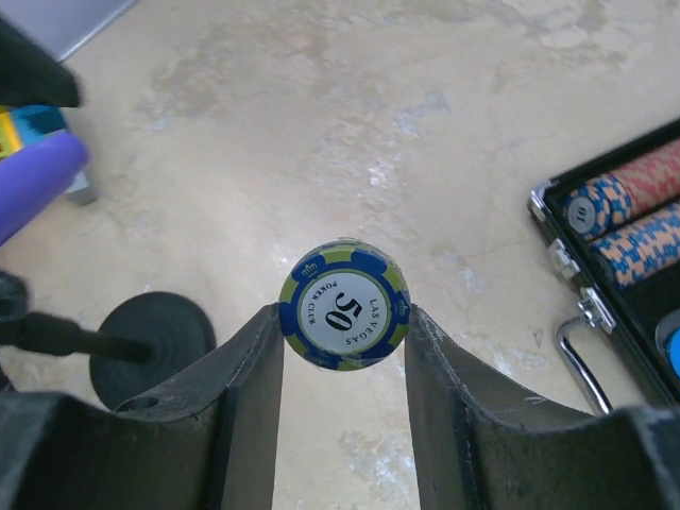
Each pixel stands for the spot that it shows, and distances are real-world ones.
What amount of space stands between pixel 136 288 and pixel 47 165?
18.4cm

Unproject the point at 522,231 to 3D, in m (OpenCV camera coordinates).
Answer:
(0.152, -0.020, 0.382)

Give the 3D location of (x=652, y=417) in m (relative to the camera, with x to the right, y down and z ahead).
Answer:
(0.023, 0.012, 0.033)

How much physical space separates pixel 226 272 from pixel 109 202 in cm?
14.7

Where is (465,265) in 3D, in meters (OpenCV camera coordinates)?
(0.105, 0.008, 0.380)

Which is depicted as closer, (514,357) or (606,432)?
(606,432)

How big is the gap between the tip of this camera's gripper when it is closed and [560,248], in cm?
25.2

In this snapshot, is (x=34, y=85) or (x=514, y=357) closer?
(x=34, y=85)

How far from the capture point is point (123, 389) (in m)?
0.377

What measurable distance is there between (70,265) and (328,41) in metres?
0.335

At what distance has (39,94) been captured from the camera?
0.543 ft

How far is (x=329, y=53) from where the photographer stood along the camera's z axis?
47.0 centimetres

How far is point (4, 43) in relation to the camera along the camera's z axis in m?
0.151

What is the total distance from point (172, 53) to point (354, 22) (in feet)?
0.651

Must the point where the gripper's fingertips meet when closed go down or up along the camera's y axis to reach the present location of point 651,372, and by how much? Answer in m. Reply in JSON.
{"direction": "down", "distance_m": 0.050}

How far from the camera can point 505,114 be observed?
0.418 metres

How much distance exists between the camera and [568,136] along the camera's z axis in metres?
0.402

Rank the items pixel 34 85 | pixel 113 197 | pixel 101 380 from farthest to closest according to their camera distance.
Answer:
pixel 113 197 → pixel 101 380 → pixel 34 85

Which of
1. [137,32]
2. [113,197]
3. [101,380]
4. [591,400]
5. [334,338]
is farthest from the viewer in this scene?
[137,32]

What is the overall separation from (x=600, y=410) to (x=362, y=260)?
11.17 inches

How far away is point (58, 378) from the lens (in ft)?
1.325

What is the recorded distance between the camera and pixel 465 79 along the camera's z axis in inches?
17.17

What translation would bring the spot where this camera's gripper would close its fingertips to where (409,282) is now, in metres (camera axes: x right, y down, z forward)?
(0.057, -0.006, 0.236)

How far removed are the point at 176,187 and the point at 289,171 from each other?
112mm

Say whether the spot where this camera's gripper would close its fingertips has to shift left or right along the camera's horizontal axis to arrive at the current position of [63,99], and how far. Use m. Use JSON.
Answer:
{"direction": "left", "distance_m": 0.102}

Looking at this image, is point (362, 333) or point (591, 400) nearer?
point (362, 333)

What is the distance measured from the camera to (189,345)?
38.3 cm
